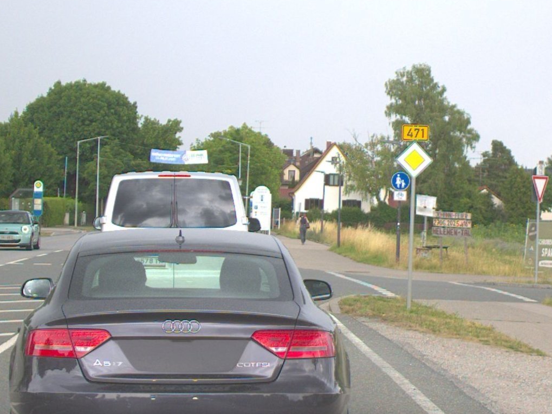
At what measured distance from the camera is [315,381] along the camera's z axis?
9.05 metres

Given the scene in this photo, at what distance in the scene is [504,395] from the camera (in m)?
16.1

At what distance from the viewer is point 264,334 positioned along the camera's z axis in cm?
909

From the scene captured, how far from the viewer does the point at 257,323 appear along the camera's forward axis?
353 inches

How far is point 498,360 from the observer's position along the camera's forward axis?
66.7 ft

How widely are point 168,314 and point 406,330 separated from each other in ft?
51.1

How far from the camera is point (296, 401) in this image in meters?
8.96

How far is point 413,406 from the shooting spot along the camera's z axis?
47.0 ft

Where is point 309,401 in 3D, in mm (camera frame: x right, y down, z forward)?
(161, 934, 8960)

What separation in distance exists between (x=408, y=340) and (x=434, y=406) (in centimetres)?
748

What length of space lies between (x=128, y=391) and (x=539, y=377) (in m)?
9.74

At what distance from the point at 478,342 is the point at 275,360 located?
46.2ft

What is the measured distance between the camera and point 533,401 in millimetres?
15559

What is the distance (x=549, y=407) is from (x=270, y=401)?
6550mm

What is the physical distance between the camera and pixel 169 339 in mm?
9034

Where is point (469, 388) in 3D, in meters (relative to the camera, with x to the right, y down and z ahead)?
(1.65, 1.54, 15.85)

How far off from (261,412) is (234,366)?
0.90ft

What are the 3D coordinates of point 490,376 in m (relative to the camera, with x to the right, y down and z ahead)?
(2.07, 1.63, 17.94)
